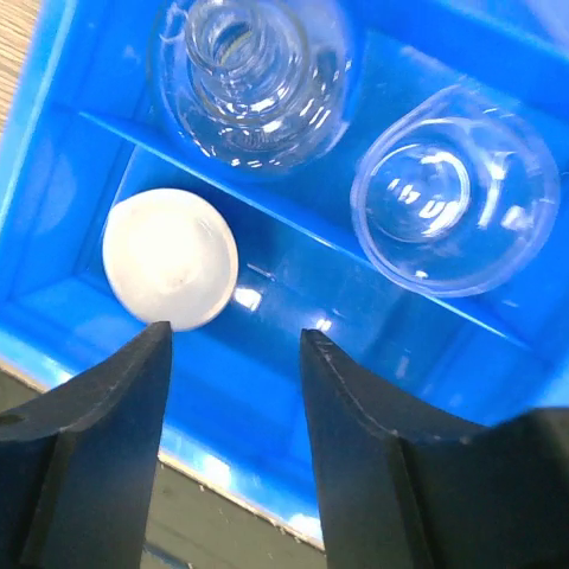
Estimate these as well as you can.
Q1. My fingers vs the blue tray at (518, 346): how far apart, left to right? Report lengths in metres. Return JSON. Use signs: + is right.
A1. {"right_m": 0.098}

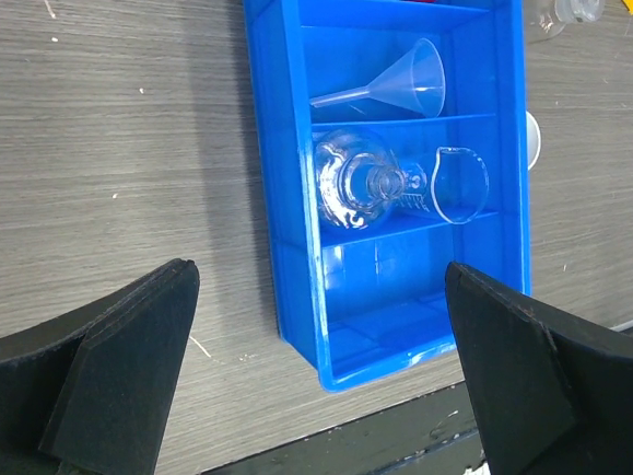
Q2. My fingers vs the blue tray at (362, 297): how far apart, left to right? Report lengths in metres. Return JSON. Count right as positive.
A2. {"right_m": 0.033}

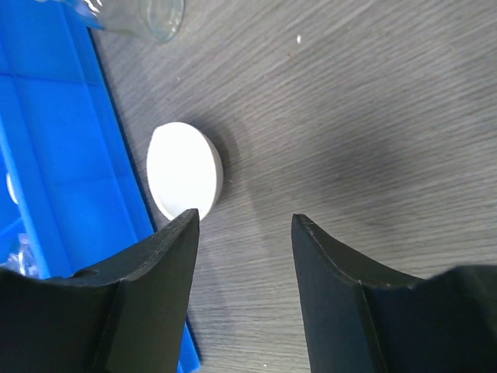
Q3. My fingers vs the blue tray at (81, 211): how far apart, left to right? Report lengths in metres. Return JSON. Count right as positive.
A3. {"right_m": -0.115}

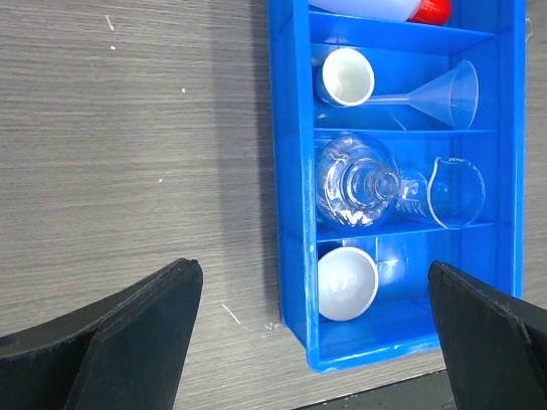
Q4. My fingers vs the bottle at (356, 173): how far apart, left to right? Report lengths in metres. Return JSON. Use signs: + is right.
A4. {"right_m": 0.030}

